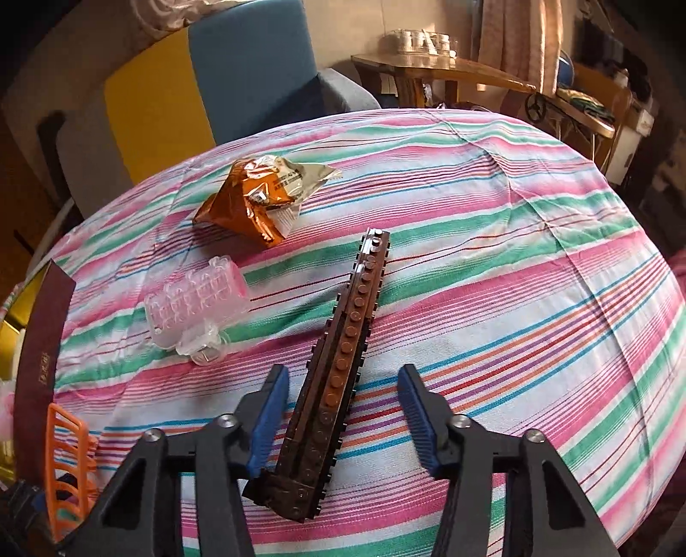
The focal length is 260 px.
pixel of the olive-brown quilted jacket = Not in this picture
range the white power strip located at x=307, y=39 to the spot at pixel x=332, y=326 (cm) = Can't see any white power strip
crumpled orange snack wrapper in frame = Y
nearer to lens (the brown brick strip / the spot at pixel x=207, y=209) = brown brick strip
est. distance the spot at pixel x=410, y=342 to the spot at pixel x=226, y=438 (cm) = 10.0
